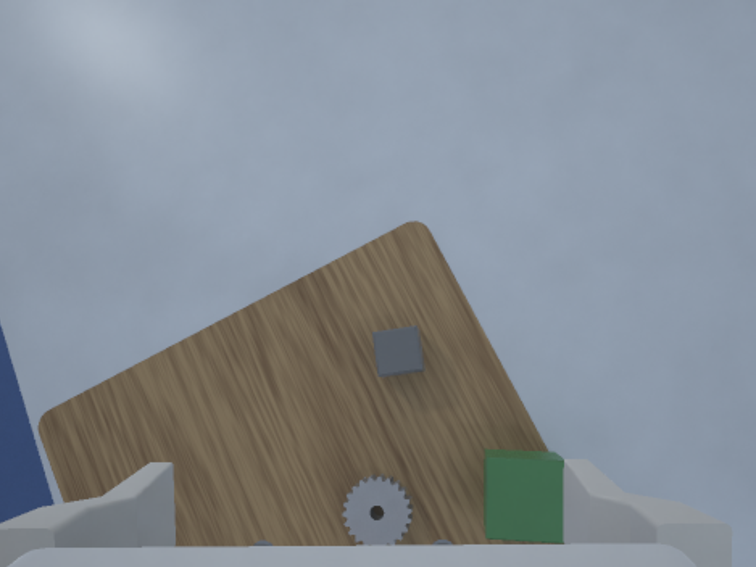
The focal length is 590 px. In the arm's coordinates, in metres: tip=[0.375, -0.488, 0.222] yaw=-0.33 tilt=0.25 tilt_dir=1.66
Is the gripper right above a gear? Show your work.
Gear: at (373, 522)
Spot straight below the gripper: (424, 433)
Gap right in the picture ~ -0.033 m
Gap up in the picture ~ -0.052 m
Picture right, in the arm's axes = (cos(yaw), sin(yaw)) = (cos(-0.33), sin(-0.33)) = (0.946, -0.324)
Picture up, in the arm's axes = (-sin(yaw), cos(yaw)) = (0.324, 0.946)
Move = gap right * picture right + gap up * picture up = -0.033 * (0.946, -0.324) + (-0.052) * (0.324, 0.946) = (-0.048, -0.038) m
Goal = tip + move = (0.375, -0.488) + (-0.048, -0.038) = (0.327, -0.526) m
Distance to move = sqrt((-0.048)**2 + (-0.038)**2) = 0.061 m
Lined up (within 0.02 m)? 0.061 >= 0.02, so no
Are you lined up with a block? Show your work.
Block: at (523, 495)
Spot straight below the gripper: (424, 433)
Gap right in the picture ~ 0.057 m
Gap up in the picture ~ -0.030 m
Picture right, in the arm's axes = (cos(yaw), sin(yaw)) = (cos(-0.33), sin(-0.33)) = (0.946, -0.324)
Picture up, in the arm's axes = (-sin(yaw), cos(yaw)) = (0.324, 0.946)
Move = gap right * picture right + gap up * picture up = 0.057 * (0.946, -0.324) + (-0.030) * (0.324, 0.946) = (0.044, -0.047) m
Goal = tip + move = (0.375, -0.488) + (0.044, -0.047) = (0.419, -0.535) m
Distance to move = sqrt(0.044**2 + (-0.047)**2) = 0.064 m
Lined up (within 0.02 m)? 0.064 >= 0.02, so no
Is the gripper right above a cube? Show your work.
Cube: at (398, 351)
Spot straight below the gripper: (424, 433)
Gap right in the picture ~ -0.014 m
Gap up in the picture ~ 0.052 m
Picture right, in the arm's axes = (cos(yaw), sin(yaw)) = (cos(-0.33), sin(-0.33)) = (0.946, -0.324)
Picture up, in the arm's axes = (-sin(yaw), cos(yaw)) = (0.324, 0.946)
Move = gap right * picture right + gap up * picture up = -0.014 * (0.946, -0.324) + 0.052 * (0.324, 0.946) = (0.004, 0.054) m
Goal = tip + move = (0.375, -0.488) + (0.004, 0.054) = (0.379, -0.434) m
Distance to move = sqrt(0.004**2 + 0.054**2) = 0.054 m
Lined up (within 0.02 m)? 0.054 >= 0.02, so no
